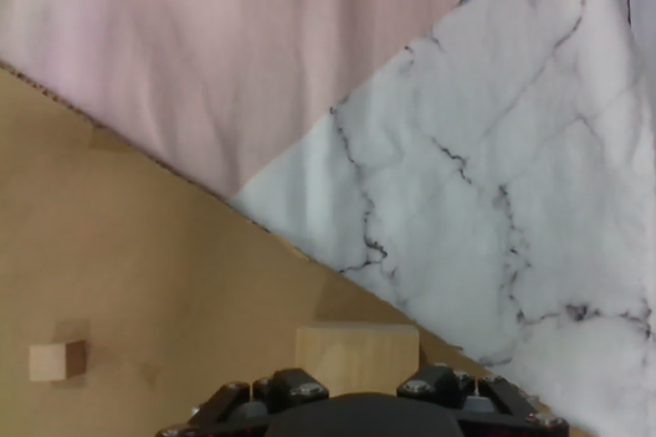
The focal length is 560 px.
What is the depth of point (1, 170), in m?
0.34
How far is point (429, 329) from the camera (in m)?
0.33
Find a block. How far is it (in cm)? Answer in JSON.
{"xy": [359, 355], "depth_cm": 26.8}
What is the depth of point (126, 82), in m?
0.35
